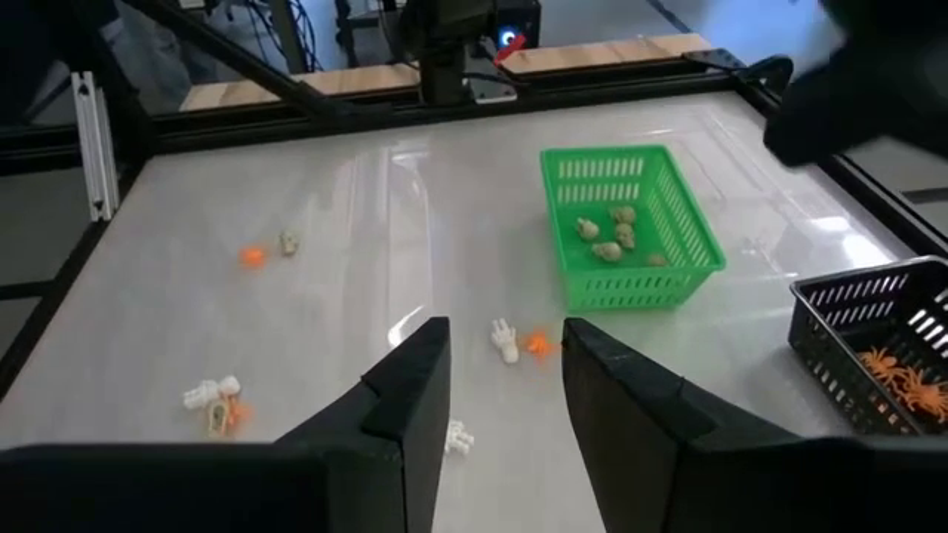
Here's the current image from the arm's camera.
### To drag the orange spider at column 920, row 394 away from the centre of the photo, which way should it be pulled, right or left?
right

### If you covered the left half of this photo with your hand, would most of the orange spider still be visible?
yes

